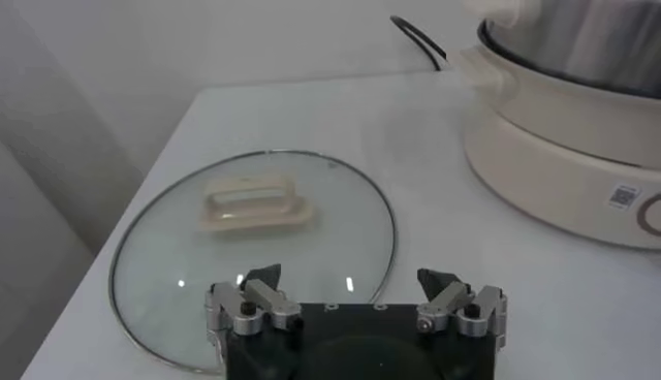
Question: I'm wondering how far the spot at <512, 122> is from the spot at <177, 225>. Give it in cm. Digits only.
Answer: 35.7

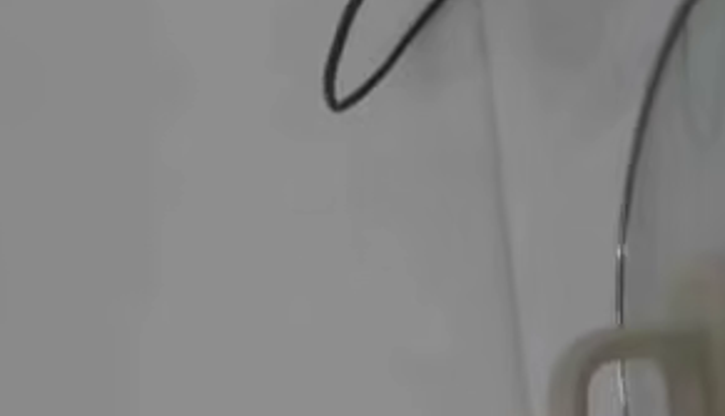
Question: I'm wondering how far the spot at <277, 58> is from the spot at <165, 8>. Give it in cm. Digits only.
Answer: 8.4

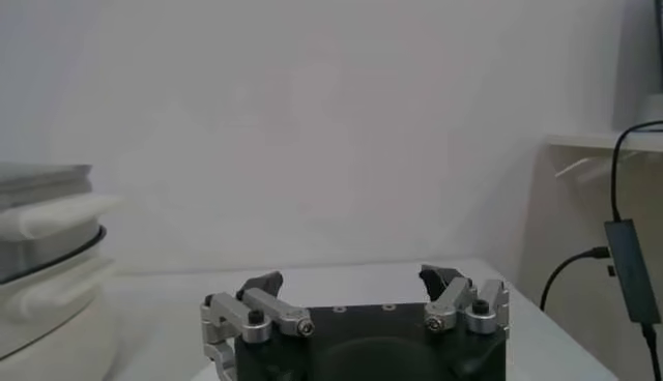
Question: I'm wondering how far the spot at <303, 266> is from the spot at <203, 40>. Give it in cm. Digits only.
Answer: 42.1

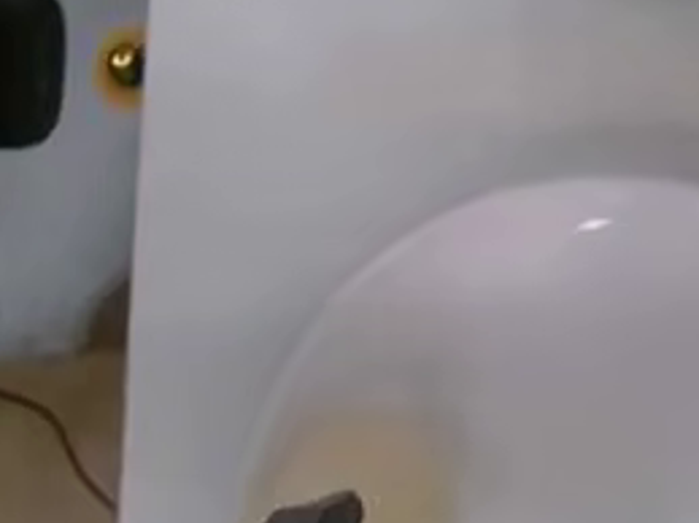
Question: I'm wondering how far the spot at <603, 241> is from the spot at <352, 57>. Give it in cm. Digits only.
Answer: 14.6

